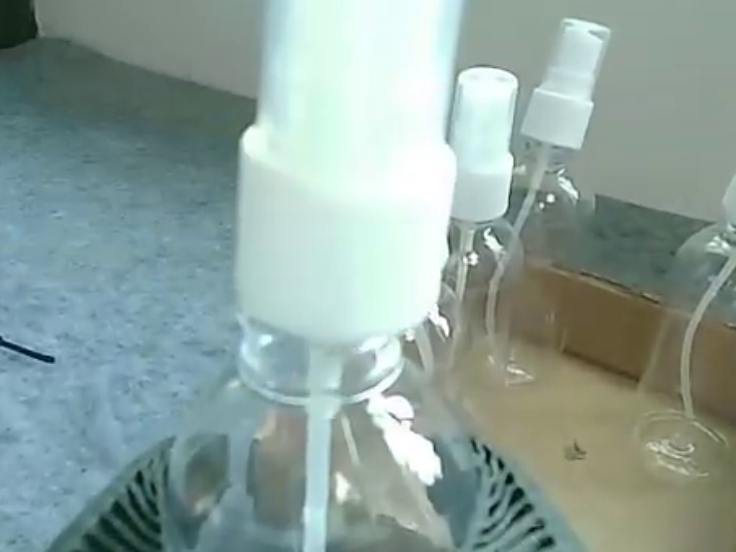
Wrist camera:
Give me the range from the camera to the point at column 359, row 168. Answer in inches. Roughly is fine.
Approx. 3 inches.

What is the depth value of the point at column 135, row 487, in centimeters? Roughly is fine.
Approx. 10 centimeters.

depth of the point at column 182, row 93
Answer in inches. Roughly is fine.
Approx. 24 inches.

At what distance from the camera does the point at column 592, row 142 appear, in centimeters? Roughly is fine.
Approx. 46 centimeters.

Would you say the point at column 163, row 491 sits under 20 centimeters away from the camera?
Yep.

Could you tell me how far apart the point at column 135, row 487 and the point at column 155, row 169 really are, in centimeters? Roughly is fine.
Approx. 41 centimeters.

